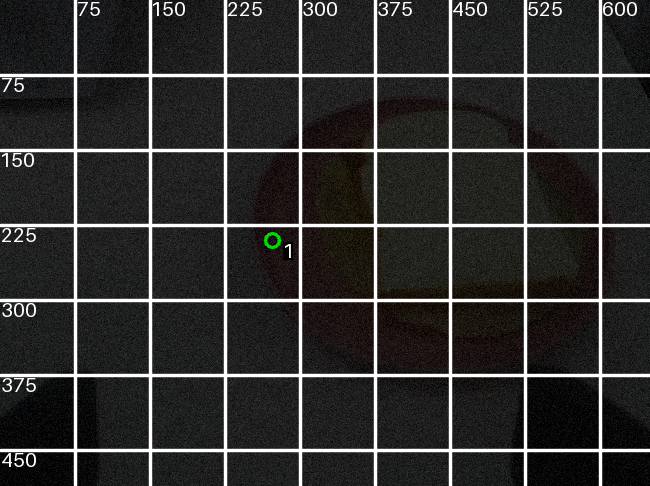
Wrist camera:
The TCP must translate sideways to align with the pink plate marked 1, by 1.5 cm to the left.
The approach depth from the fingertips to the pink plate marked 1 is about 30.9 cm.
